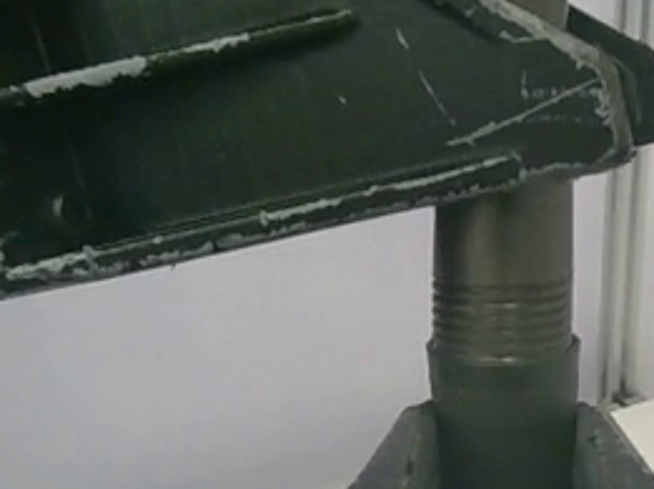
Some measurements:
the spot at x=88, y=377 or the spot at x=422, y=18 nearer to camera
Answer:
the spot at x=422, y=18
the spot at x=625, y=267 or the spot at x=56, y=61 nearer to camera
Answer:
the spot at x=56, y=61
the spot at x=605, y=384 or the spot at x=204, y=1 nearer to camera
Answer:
the spot at x=204, y=1
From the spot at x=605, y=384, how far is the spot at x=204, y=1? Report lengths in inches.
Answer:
36.9 in
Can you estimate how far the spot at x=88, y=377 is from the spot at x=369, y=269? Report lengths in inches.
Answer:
9.6 in
